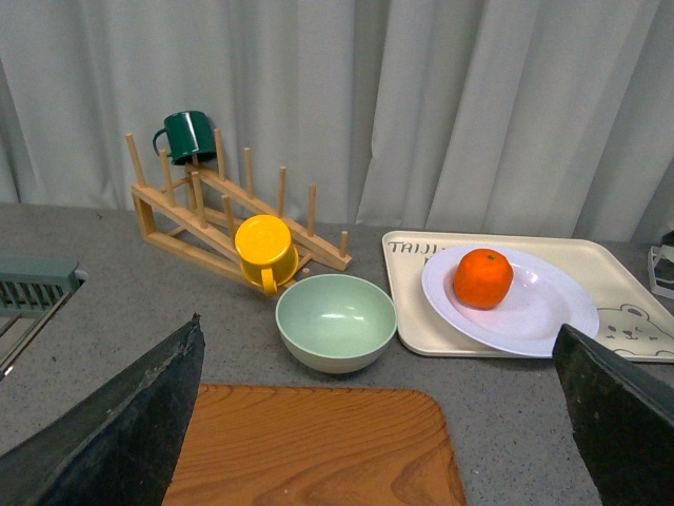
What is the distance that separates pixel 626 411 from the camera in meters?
0.077

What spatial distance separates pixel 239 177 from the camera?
71.0 centimetres

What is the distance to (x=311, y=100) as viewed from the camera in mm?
628

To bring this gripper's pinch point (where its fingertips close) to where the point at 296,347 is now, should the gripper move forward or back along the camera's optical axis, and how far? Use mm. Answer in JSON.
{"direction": "forward", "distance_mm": 321}

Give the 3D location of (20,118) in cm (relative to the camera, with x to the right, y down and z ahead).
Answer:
(-50.2, -22.4, 66.2)

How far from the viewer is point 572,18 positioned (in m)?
0.565

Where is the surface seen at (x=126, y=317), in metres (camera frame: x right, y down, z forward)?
(-0.262, 0.073, 0.522)

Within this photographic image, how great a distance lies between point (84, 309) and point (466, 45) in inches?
24.88

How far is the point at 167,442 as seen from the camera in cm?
8.3

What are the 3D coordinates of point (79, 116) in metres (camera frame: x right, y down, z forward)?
(-0.411, -0.228, 0.665)

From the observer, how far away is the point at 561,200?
28.16 inches

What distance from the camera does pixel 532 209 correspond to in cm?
72.4

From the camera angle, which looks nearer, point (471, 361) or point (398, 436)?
point (398, 436)

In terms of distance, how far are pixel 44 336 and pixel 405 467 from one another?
430 millimetres

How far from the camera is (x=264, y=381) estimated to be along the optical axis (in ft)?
1.465

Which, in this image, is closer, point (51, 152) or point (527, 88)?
point (527, 88)

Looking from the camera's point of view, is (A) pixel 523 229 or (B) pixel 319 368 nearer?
(B) pixel 319 368

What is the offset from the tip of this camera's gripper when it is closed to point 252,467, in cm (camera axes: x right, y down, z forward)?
(-8.3, 16.0, 25.8)

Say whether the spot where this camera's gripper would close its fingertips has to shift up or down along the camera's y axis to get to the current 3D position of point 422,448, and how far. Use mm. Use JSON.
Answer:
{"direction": "down", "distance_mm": 155}

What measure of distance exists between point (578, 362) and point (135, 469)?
89 millimetres

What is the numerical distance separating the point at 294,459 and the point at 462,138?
0.511 meters

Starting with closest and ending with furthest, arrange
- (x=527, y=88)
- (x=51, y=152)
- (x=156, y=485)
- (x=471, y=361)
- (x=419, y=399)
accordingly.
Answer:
(x=156, y=485) → (x=419, y=399) → (x=471, y=361) → (x=527, y=88) → (x=51, y=152)

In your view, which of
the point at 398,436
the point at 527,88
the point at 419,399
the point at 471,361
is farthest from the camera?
the point at 527,88

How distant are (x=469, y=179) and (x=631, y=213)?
308 millimetres

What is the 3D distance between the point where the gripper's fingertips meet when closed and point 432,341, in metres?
0.432

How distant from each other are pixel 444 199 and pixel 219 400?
18.99 inches

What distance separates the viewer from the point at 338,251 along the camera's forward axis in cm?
63.7
